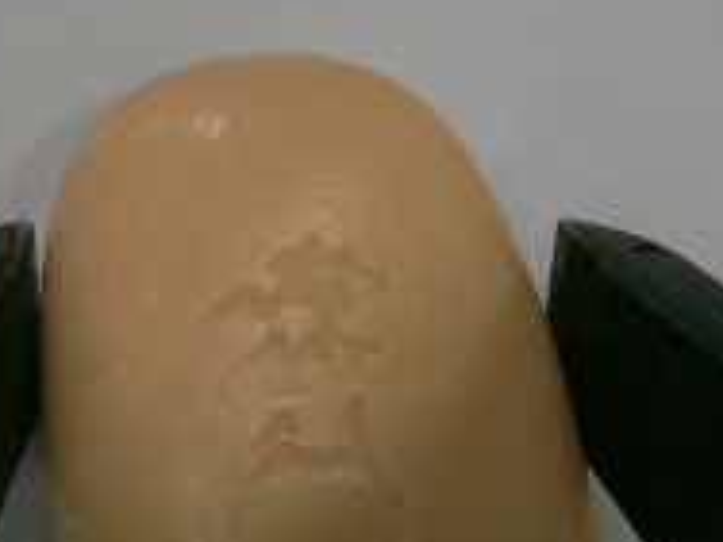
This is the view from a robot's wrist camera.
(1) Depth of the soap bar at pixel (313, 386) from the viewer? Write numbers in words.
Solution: Eight centimetres
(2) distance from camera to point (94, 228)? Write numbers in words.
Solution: Eight centimetres
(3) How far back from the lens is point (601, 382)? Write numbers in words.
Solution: Nine centimetres
